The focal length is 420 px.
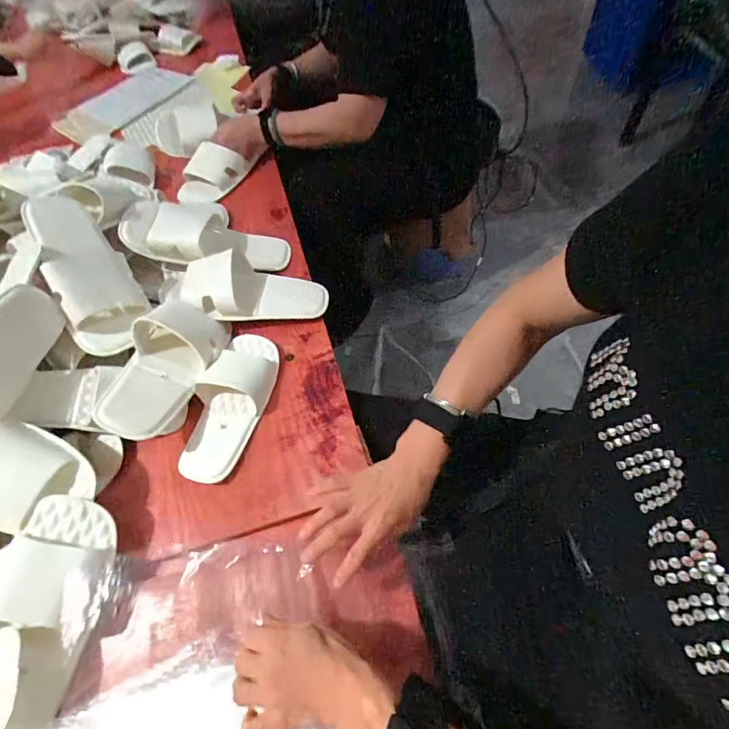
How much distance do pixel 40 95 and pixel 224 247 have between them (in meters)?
0.83

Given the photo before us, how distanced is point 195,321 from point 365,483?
1.197ft

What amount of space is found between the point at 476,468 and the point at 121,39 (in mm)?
1310

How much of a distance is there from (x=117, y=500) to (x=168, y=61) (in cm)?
108.3

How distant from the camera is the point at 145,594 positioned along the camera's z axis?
0.48 metres

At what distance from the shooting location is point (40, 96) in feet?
3.43

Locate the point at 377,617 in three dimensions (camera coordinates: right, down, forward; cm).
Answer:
(1.4, 27.2, 45.2)

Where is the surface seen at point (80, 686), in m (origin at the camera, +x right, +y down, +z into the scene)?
(-0.283, 0.321, 0.419)

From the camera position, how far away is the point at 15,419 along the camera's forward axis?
0.52 metres

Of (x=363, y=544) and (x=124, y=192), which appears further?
(x=124, y=192)

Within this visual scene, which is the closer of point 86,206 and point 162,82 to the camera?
point 86,206

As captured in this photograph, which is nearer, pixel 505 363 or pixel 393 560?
pixel 505 363

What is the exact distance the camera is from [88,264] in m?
0.58

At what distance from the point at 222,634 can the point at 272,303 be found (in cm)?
44.1

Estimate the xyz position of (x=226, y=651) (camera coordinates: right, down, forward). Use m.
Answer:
(-0.146, 0.303, 0.443)

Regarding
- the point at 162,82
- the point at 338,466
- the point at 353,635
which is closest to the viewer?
the point at 353,635

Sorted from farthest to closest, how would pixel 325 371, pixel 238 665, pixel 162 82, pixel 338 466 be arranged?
pixel 162 82 > pixel 325 371 > pixel 338 466 > pixel 238 665

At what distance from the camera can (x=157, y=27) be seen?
1.06 m

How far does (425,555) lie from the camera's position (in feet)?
1.58

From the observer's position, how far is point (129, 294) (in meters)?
0.60

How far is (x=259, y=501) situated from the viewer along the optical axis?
0.53 meters

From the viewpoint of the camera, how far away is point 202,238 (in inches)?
25.83

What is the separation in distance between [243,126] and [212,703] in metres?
0.91
